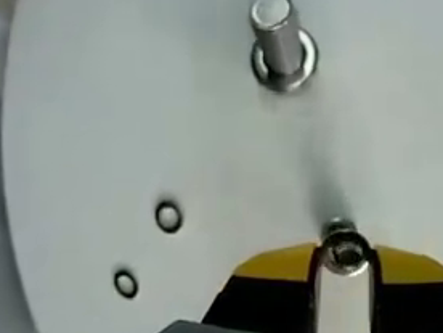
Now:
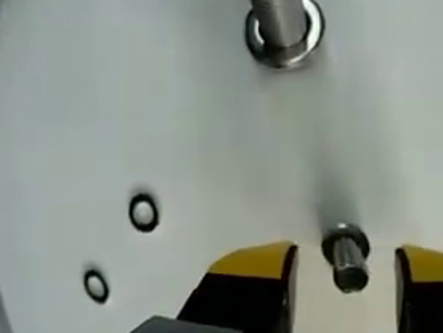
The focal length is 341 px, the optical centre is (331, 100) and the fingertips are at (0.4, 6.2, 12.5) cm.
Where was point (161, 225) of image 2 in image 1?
[185, 226]
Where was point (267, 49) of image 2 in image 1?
[270, 75]
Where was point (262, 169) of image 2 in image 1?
[271, 178]
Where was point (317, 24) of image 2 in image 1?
[311, 53]
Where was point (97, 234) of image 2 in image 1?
[123, 237]
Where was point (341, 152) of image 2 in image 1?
[337, 162]
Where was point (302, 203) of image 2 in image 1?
[306, 208]
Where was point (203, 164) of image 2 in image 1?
[219, 174]
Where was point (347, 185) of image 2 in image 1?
[343, 192]
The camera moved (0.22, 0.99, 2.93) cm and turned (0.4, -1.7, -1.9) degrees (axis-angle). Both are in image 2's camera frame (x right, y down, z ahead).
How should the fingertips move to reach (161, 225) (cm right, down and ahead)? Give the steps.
In image 1: (185, 226)
Lens distortion: too large to triangulate
Depth ≈ 13.9 cm
Right of the camera ≈ -8.0 cm
Down from the camera ≈ 5.9 cm
From the fingertips = (right, down, depth) - fingertips = (-8.0, 5.9, 13.9) - (0.4, 6.2, 12.5) = (-8.4, -0.3, 1.4) cm
Would the fingertips close on that exact spot? no
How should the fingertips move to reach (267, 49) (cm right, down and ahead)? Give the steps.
In image 1: (270, 75)
Lens distortion: small
Corrected for the turn = (270, 75) rotated by (-0.4, 1.7, 1.9) degrees = (281, 76)
Disparity in y = 76 - 49 = 27 px
Pixels from centre = 76 - 100 = -24 px
Depth = (focal length · move down - pixels from centre · move ahead) / disparity = (341 · 0.99 - (-24) · 2.93) / 27 = (337.59 - (-70.32)) / 27 = 407.91 / 27 = 15.1 cm
Right of the camera = (x - centre x) · depth / focal length = (267 - 331) · 15.1 / 341 = -2.8 cm
Down from the camera = (y - centre y) · depth / focal length = (49 - 100) · 15.1 / 341 = -2.3 cm
From the fingertips = (right, down, depth) - fingertips = (-2.8, -2.3, 15.1) - (0.4, 6.2, 12.5) = (-3.2, -8.5, 2.6) cm
Would the fingertips close on that exact spot? no
